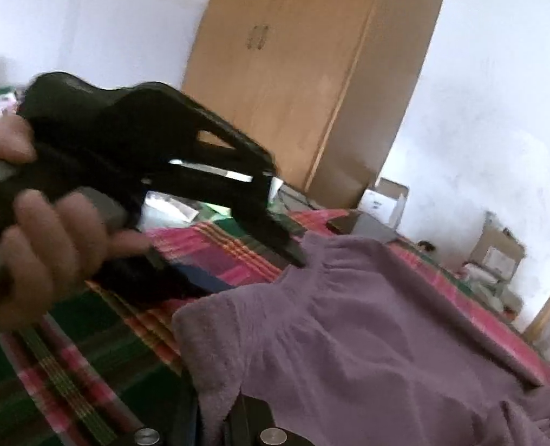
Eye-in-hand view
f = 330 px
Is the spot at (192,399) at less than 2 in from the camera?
No
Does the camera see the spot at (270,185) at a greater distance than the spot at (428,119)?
No
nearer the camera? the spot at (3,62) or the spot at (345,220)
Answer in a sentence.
The closer one is the spot at (345,220).
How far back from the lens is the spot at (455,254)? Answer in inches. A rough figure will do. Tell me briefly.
About 51 in from the camera.
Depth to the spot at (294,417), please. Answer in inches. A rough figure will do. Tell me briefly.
Somewhere near 6 in.
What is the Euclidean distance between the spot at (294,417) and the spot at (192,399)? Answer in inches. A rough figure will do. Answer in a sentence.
They're about 3 in apart.
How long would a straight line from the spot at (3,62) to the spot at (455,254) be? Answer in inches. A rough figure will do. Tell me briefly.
Straight line: 77 in.
